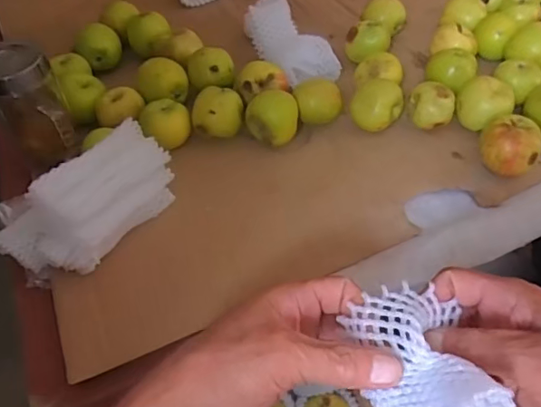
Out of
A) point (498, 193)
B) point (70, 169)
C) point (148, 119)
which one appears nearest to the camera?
point (70, 169)

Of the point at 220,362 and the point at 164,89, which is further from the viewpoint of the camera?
the point at 164,89

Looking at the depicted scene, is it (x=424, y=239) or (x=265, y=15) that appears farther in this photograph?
(x=265, y=15)

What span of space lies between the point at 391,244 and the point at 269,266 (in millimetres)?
121

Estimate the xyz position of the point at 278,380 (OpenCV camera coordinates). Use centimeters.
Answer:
(0.4, 9.2, 26.8)

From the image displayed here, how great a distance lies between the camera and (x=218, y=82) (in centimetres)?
64.1

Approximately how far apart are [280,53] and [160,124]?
18.5 centimetres

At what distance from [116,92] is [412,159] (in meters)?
0.36

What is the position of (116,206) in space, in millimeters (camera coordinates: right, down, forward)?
(-149, 3, 498)

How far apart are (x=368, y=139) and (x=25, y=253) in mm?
385

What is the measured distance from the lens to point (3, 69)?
1.734ft

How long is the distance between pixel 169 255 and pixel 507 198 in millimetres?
352

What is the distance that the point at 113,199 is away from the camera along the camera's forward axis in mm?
495

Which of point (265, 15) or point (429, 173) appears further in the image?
point (265, 15)

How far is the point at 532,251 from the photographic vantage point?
79.2cm

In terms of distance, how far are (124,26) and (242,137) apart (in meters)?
0.27

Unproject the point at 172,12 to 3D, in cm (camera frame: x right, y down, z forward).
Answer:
(-15.8, -30.9, 83.5)

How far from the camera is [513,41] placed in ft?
2.16

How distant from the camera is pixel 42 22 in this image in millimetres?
874

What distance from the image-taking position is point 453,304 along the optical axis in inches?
12.34

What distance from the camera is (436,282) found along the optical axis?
31.6cm

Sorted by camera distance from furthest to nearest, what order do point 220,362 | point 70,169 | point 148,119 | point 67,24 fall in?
point 67,24 > point 148,119 > point 70,169 > point 220,362

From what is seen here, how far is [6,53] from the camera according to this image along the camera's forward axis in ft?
1.77
